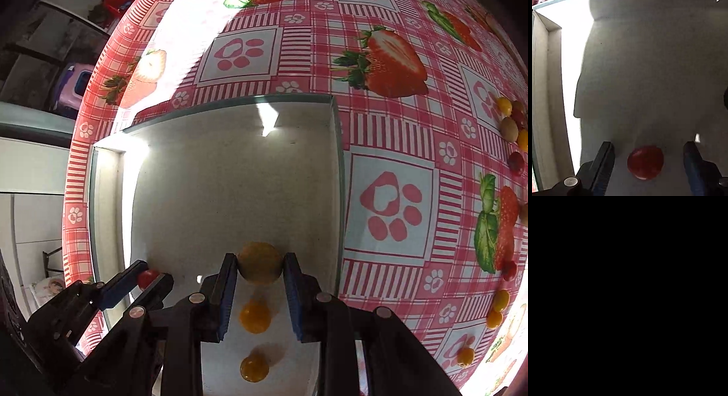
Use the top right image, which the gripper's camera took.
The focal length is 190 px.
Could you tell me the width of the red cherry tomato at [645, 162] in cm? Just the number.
2.4
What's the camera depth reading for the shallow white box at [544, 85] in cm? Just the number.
12.8
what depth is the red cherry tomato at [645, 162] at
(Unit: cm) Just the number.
11.1
